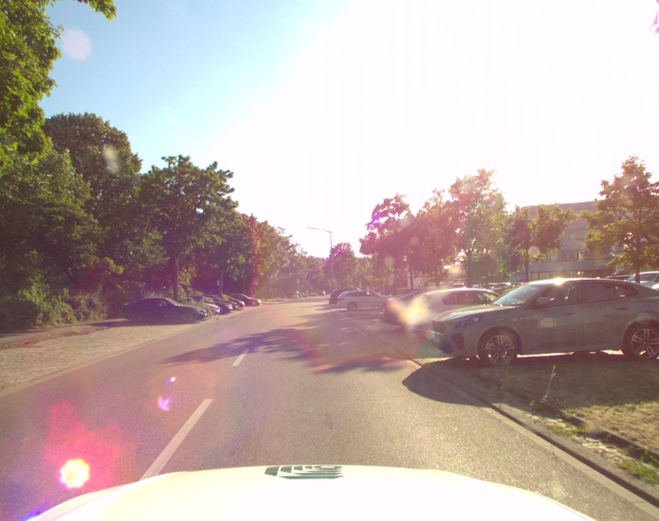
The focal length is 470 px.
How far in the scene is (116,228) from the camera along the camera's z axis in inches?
1328

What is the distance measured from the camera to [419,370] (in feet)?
29.3

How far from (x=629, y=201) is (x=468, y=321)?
642 inches

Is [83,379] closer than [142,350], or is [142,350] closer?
[83,379]

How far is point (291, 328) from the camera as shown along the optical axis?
64.9ft

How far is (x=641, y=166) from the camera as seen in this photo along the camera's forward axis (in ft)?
70.8

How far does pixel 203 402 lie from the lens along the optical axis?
6455 millimetres

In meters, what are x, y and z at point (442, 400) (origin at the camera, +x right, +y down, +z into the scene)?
(1.54, 1.91, 6.55)

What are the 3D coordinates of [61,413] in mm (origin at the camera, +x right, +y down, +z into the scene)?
(-3632, 2035, 6031)

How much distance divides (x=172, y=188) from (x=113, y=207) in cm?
754

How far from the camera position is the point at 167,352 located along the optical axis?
12765mm

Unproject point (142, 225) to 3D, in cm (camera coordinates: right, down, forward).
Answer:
(-1282, -233, 3160)

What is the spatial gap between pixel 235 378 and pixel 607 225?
19.6 m

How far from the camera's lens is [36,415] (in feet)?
19.8

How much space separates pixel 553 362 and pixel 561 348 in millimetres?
324

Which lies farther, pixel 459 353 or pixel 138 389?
pixel 459 353

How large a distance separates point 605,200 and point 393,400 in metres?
20.6

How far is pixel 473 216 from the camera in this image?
99.6 ft

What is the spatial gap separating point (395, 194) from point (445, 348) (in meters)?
17.4

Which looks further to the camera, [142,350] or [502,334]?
[142,350]

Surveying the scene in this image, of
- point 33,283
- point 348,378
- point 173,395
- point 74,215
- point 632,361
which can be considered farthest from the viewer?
point 74,215

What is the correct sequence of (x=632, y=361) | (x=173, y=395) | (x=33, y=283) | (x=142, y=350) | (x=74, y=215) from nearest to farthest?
(x=173, y=395) → (x=632, y=361) → (x=142, y=350) → (x=33, y=283) → (x=74, y=215)

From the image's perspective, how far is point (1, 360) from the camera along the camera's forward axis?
37.6 feet
